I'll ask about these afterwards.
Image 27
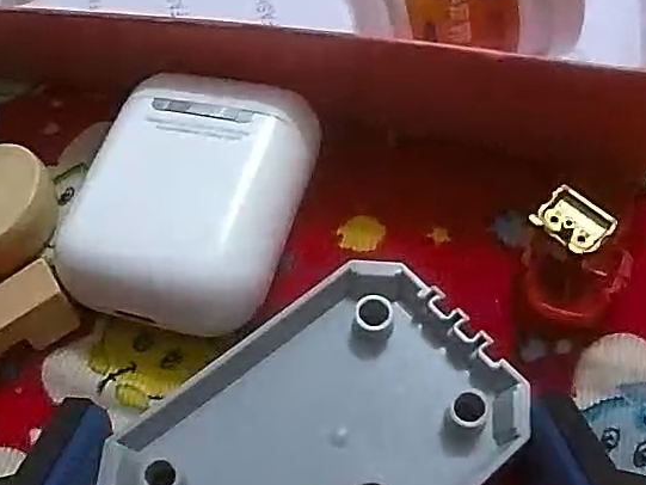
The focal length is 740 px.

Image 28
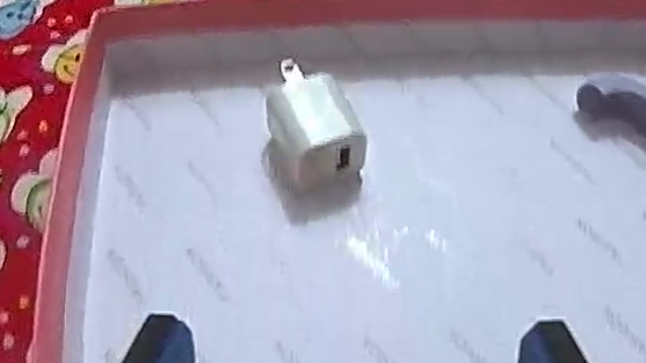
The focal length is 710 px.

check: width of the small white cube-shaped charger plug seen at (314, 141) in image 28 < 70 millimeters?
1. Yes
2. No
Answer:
1
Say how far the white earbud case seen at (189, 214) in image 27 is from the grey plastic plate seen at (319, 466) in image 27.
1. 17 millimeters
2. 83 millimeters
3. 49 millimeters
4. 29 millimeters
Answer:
3
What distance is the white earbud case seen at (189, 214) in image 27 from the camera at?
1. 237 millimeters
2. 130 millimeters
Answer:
2
